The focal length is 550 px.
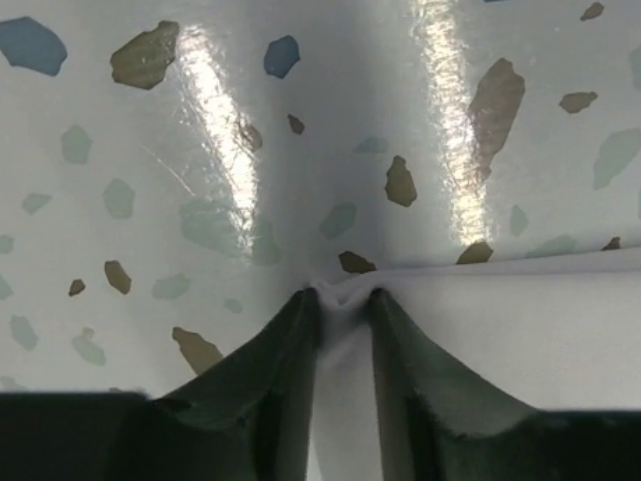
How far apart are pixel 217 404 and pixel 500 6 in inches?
4.01

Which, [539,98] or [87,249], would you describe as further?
[87,249]

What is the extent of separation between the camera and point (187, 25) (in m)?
0.123

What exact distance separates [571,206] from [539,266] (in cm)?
1.8

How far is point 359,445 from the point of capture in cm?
17.0

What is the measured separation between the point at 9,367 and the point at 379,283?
4.40 inches

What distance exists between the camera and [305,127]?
13.2 centimetres

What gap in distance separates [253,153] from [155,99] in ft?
0.084

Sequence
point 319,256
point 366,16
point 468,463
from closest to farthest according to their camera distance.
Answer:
point 468,463
point 366,16
point 319,256

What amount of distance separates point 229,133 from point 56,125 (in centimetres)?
4.1

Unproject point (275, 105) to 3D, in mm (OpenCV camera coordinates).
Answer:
(-10, -32, 130)

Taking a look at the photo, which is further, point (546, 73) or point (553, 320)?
point (553, 320)

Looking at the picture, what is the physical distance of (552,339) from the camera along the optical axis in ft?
0.495

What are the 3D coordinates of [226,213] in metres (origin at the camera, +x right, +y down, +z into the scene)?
(-0.024, -0.007, 0.142)

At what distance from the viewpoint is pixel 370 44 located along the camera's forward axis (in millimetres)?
124

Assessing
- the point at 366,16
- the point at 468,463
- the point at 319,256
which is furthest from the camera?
the point at 319,256

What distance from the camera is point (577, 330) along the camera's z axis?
5.88 inches

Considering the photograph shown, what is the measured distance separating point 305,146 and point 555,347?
0.294 feet

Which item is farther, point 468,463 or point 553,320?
point 553,320

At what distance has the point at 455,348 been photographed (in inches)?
6.08

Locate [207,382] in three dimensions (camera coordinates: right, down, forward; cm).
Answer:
(-1.7, 2.2, 8.6)

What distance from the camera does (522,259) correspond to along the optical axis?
0.478 ft

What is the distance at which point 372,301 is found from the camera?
0.145 metres
